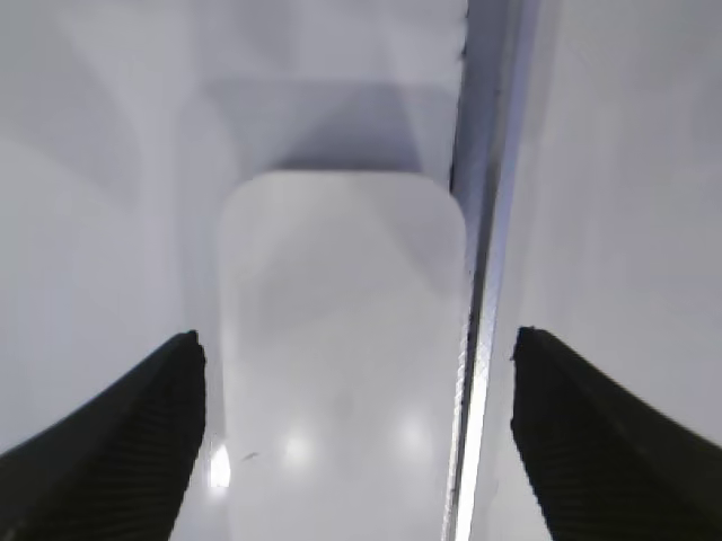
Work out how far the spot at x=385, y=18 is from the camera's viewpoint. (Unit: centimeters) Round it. 14 centimeters.
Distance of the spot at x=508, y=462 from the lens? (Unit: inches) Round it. 8 inches.
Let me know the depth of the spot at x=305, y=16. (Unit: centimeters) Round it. 14 centimeters.
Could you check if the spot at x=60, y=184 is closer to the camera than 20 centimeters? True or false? True.
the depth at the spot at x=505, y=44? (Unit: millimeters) 150 millimeters.
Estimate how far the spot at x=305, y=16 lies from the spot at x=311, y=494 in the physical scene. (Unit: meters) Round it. 0.12 meters.
